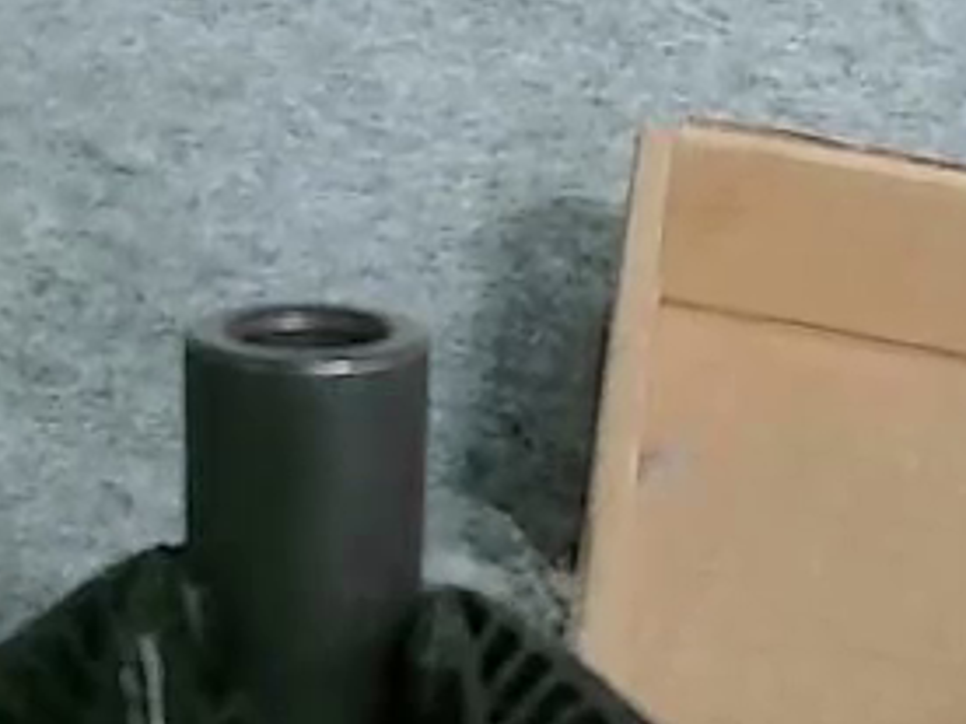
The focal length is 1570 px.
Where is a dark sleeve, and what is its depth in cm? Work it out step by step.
Location: (302, 515)
Opposite edges: (187, 553), (422, 561)
Size in pixels = √((422 − 187)² + (561 − 553)²) = 235 px
Actual size ≈ 1.8 cm
Depth = focal length × actual size / size in pixels = 1570 × 1.8 / 235 = 12.0 cm
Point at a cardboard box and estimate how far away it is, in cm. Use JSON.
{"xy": [869, 526], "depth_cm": 27.3}
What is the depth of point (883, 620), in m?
0.26
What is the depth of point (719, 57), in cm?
38.4
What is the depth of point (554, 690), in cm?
11.0
